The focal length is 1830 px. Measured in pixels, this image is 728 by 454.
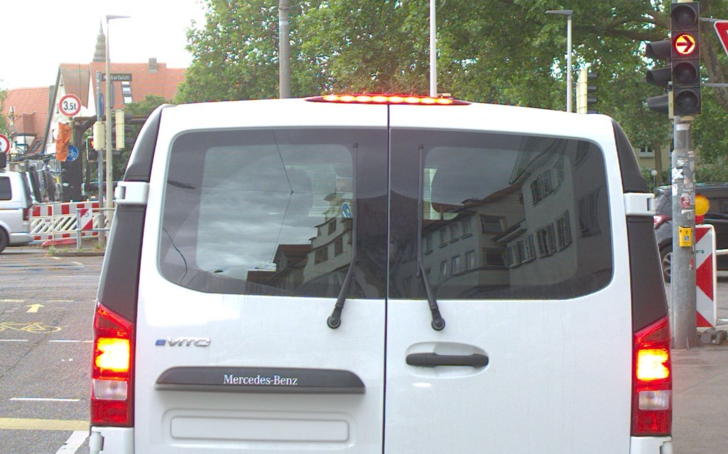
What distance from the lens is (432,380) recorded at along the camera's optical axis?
533cm

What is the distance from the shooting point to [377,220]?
5390 mm

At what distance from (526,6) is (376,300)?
4502 cm

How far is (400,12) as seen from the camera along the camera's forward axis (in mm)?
48897

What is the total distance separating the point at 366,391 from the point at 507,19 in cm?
4654

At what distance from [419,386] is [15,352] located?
12070 mm

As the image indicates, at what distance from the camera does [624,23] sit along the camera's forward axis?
48882 mm

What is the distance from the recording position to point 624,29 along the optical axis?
49513mm

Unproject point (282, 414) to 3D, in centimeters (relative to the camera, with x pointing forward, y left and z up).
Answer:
(543, 24, -55)

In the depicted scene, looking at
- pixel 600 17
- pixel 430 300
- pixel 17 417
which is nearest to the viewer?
pixel 430 300

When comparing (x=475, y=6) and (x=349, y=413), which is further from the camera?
(x=475, y=6)

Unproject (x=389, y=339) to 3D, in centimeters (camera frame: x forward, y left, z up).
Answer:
(542, -8, -33)

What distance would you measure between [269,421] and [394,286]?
0.55 metres

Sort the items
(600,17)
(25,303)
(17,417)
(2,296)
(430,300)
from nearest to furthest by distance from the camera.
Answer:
(430,300)
(17,417)
(25,303)
(2,296)
(600,17)

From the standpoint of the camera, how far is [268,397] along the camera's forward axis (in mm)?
5423

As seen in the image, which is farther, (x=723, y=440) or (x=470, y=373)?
(x=723, y=440)

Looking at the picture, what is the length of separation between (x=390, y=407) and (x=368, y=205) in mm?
606

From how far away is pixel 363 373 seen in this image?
5442 mm

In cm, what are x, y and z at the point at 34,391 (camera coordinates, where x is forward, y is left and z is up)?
(1400, 253, -126)

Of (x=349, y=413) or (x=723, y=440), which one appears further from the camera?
(x=723, y=440)

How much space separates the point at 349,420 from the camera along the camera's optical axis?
214 inches

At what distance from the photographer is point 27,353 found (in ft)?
55.3

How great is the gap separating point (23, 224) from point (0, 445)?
3071 cm
